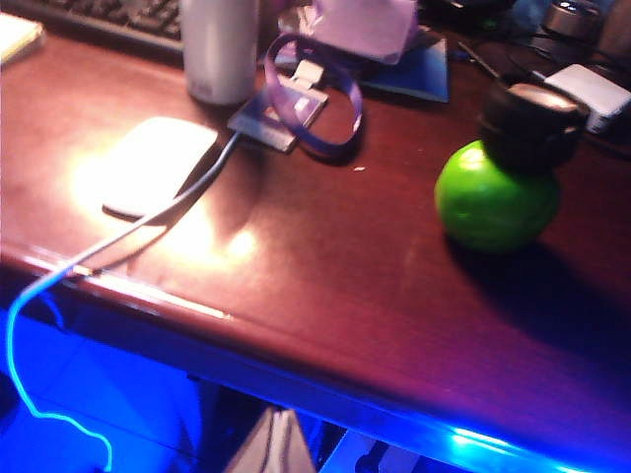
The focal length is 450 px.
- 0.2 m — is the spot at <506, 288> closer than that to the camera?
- no
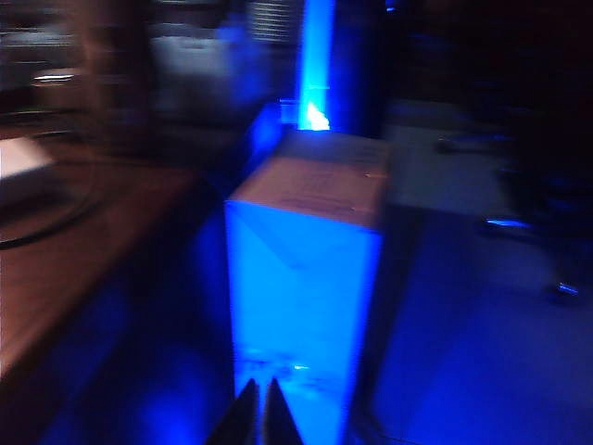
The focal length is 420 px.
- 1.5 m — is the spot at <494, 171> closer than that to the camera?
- no
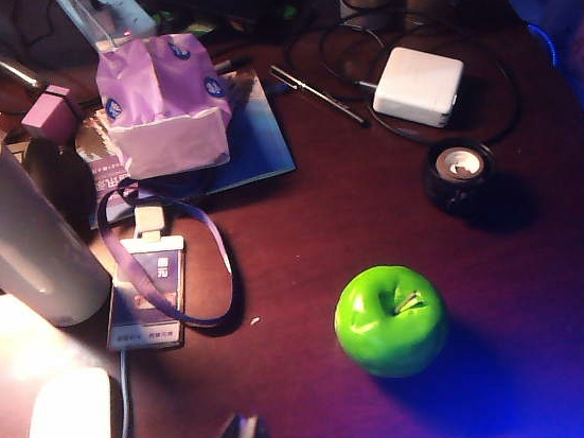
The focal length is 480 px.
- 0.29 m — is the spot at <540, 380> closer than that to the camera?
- no
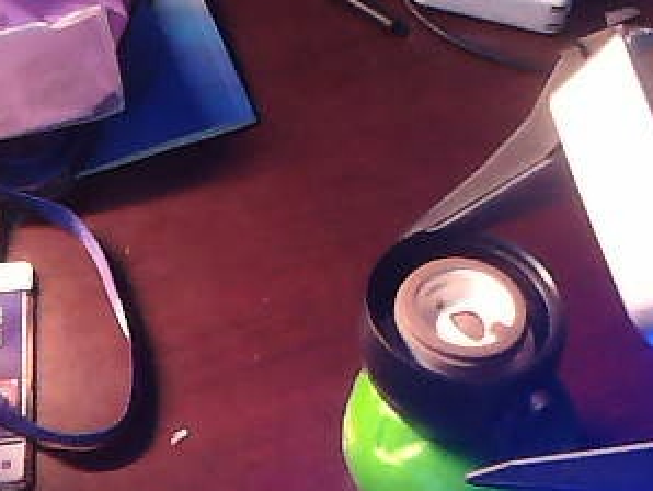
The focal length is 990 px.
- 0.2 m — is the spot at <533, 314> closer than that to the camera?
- no
